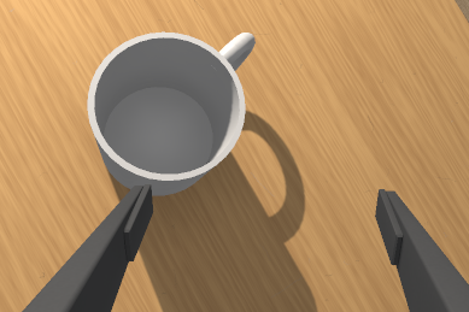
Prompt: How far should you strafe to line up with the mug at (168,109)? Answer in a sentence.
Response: The off-center distance of the mug at (168,109) from the gripper centerline is 6.8 centimetres to the left.

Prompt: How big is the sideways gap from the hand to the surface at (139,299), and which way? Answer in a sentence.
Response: Centering the tool tip on the surface at (139,299) calls for a sideways translation of 8.1 centimetres to the left.

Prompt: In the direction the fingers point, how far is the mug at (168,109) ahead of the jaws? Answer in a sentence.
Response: Along the gripper's pointing direction, the mug at (168,109) lies ahead of the fingertips by 16.0 centimetres.

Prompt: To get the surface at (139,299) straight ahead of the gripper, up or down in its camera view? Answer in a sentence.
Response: The gripper, to aim squarely at the surface at (139,299), must move in the image down.

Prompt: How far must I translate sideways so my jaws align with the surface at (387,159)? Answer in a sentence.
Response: The arm's lateral step to align the jaws with the surface at (387,159) is 9.0 centimetres to the right.

